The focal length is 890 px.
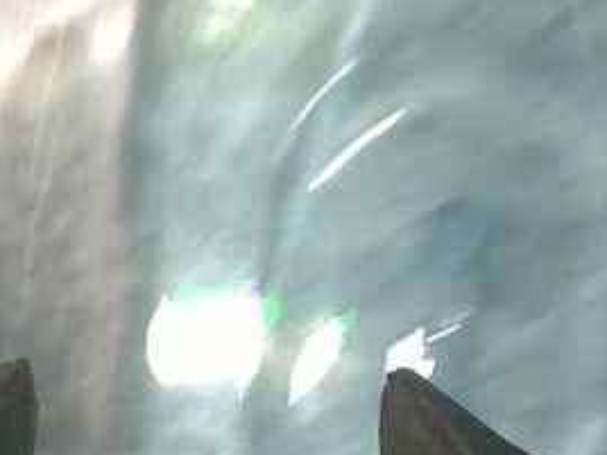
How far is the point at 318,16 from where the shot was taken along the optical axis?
234 mm

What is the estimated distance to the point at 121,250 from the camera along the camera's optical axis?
25.7cm

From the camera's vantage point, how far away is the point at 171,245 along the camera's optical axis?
0.833 feet

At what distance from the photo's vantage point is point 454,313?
0.241m

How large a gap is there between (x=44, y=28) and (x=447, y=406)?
176 millimetres

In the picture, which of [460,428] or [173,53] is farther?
[173,53]

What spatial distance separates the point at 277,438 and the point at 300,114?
3.70 inches

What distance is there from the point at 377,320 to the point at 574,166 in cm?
6.5

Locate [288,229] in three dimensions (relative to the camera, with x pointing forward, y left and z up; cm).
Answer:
(24.6, 0.4, -0.1)

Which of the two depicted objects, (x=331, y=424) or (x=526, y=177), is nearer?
(x=526, y=177)

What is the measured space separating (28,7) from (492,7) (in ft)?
0.414

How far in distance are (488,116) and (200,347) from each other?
0.337 feet

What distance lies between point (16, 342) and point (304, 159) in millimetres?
109

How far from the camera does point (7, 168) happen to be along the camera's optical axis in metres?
0.260

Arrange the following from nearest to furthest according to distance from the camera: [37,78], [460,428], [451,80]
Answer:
1. [460,428]
2. [451,80]
3. [37,78]

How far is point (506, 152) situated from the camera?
231mm

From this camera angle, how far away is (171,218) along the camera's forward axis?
9.94 inches

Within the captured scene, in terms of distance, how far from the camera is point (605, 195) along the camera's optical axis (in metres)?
0.228

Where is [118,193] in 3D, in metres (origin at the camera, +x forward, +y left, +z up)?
(0.254, 0.053, 0.010)

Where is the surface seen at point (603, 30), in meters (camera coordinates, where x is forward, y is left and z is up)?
(0.221, -0.071, 0.047)

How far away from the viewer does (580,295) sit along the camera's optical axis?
0.767 ft

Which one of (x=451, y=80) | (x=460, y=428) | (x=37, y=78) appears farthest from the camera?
(x=37, y=78)

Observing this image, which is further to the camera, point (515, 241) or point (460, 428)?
point (515, 241)
